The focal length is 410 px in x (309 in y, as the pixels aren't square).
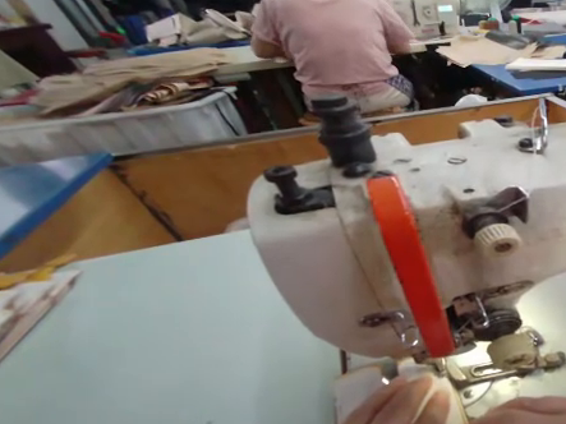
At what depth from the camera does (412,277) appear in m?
0.118

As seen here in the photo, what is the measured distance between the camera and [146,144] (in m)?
1.459

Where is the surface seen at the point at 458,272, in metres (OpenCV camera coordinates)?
(0.061, 0.033, 0.157)

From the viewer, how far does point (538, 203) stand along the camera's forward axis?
136 millimetres

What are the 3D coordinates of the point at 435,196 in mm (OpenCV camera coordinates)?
(48, -7, 145)

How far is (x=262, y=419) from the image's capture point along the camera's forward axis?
317mm

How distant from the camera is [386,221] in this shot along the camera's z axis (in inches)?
4.35

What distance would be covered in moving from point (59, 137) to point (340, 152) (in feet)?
4.798

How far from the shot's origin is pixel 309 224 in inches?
6.12

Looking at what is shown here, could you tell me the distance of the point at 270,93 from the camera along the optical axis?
7.415ft

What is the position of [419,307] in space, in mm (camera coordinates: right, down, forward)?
(36, 39, 125)

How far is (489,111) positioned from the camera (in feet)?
3.020

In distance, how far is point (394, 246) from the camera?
112 millimetres
